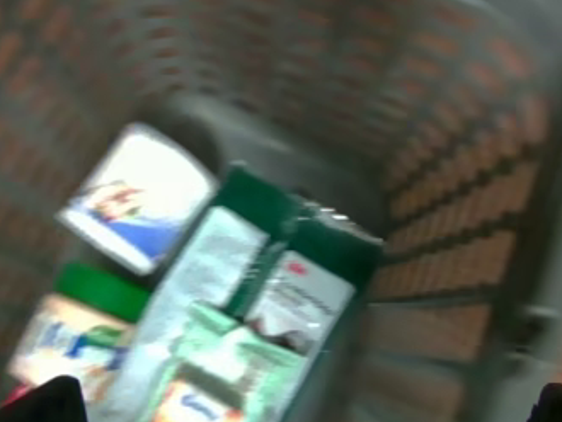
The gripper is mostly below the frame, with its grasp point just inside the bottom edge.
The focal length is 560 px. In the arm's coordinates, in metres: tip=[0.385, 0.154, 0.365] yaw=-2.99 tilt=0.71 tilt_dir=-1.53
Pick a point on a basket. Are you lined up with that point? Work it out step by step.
Basket: pixel (402, 31)
Going straight down, the gripper lands at: (257, 369)
Error right in the picture ≈ 0.068 m
Error up in the picture ≈ 0.178 m
Picture right, in the arm's axes = (cos(yaw), sin(yaw)) = (cos(-2.99), sin(-2.99)) = (-0.989, -0.151)
Picture up, in the arm's axes = (-sin(yaw), cos(yaw)) = (0.151, -0.989)
Move = error right · picture right + error up · picture up = 0.068 · (-0.989, -0.151) + 0.178 · (0.151, -0.989) = (-0.040, -0.186) m
Target = tip + move = (0.385, 0.154) + (-0.040, -0.186) = (0.345, -0.032) m
Length of the move = √((-0.040)² + (-0.186)²) = 0.190 m
Lined up (within 0.02 m)? 0.190 ≥ 0.02, so no
